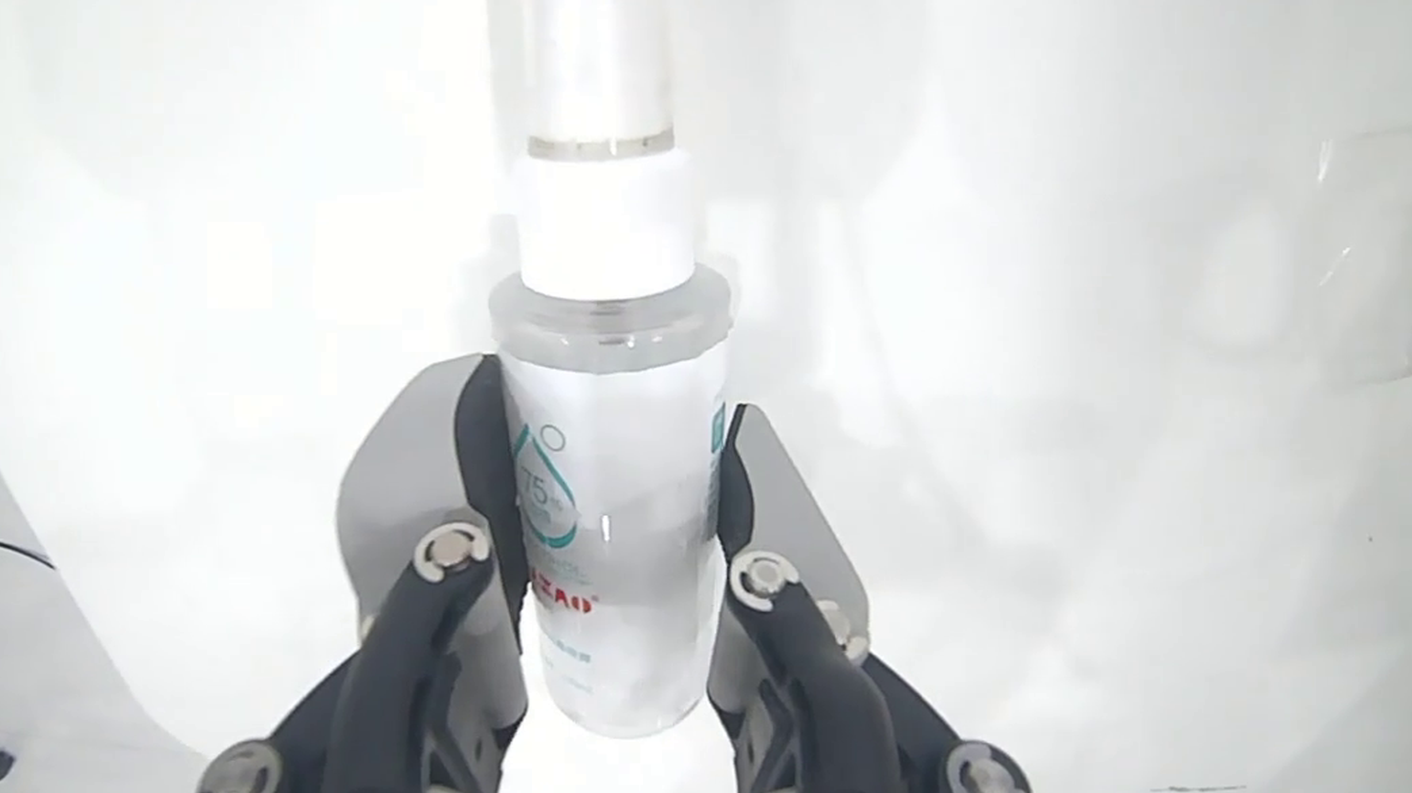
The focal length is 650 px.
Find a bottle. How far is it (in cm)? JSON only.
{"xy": [613, 329], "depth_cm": 9.4}
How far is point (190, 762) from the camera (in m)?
1.315
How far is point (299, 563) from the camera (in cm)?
16.6
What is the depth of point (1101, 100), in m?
0.103
